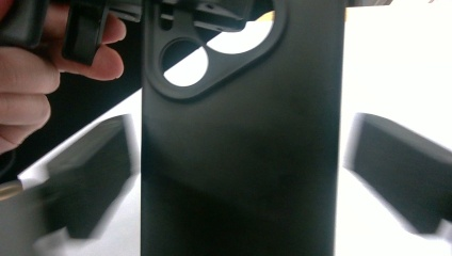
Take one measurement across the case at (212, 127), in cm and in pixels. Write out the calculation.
True size ≈ 7.1 cm
Edges: (143, 126), (338, 129)
Size in the image = sqrt((338 - 143)^2 + (129 - 126)^2) = 195 px
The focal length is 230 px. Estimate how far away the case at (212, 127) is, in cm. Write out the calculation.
Distance from the camera = focal length * true size / size in the image = 230 * 7.1 / 195 = 8.4 cm
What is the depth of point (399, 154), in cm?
7.1
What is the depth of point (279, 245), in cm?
8.4
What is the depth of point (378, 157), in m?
0.078
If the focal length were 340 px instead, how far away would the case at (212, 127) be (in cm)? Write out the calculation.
Distance from the camera = focal length * true size / size in the image = 340 * 7.1 / 195 = 12.4 cm
